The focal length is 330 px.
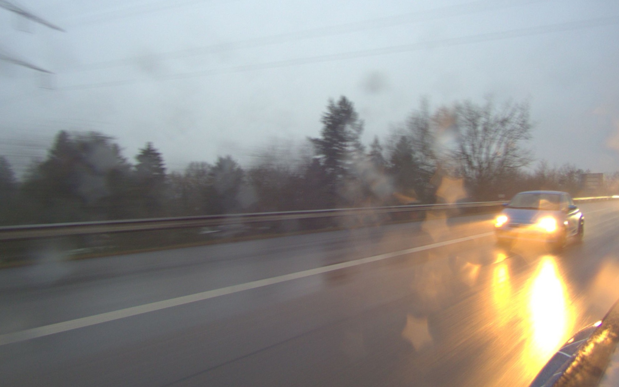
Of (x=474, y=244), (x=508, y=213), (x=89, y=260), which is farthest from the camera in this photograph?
(x=89, y=260)

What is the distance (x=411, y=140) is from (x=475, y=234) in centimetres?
1689

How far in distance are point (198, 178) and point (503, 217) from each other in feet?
37.1

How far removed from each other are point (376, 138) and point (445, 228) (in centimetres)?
6157

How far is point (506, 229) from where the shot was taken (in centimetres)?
931

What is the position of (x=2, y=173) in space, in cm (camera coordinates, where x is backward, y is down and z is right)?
(-923, -54, -878)

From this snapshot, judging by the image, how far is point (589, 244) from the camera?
9200 mm

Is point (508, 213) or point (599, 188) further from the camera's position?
point (599, 188)

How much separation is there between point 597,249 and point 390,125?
3006 centimetres

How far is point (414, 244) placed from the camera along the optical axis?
29.6ft

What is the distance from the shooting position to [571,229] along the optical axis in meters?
9.07

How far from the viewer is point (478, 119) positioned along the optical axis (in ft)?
127

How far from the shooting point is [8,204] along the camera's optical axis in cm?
940

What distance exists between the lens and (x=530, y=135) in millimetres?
37904

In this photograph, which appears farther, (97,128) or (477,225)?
(97,128)

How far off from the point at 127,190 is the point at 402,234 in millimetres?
9856

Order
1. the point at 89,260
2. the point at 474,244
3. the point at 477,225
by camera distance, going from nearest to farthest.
1. the point at 474,244
2. the point at 477,225
3. the point at 89,260

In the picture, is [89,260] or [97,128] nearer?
[89,260]

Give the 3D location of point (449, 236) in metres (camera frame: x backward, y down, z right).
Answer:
(-10.42, 1.31, 4.37)

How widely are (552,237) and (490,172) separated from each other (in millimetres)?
33687

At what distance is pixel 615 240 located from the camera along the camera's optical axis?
10.1 meters

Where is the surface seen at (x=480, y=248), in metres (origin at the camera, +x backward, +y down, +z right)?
(-8.37, 1.34, 4.29)

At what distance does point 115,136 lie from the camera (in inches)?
1618
